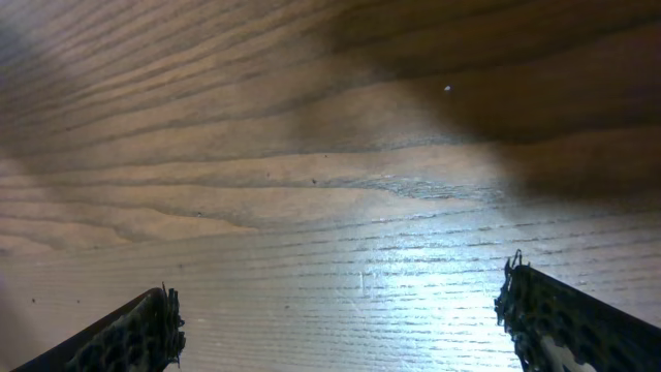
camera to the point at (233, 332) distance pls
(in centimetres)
It's about 18.7 centimetres away.

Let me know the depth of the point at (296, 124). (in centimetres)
Depth: 14.0 centimetres.

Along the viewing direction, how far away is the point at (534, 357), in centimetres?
Roughly 7.7 centimetres from the viewpoint.

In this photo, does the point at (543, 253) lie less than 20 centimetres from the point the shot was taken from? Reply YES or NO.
YES

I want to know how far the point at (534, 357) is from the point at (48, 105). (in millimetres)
They're about 264 millimetres apart.

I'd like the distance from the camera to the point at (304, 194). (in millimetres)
Somewhere near 147 millimetres.

